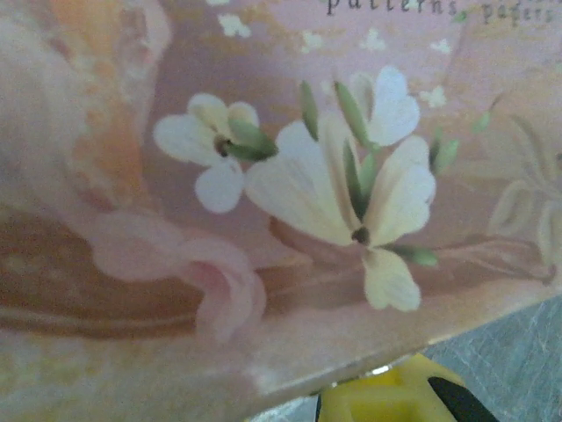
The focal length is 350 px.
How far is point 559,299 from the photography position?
18.7 centimetres

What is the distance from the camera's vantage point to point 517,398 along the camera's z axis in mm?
168

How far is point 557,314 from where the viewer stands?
0.185 meters

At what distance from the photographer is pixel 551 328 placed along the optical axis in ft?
0.597

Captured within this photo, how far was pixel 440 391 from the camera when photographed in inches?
2.46
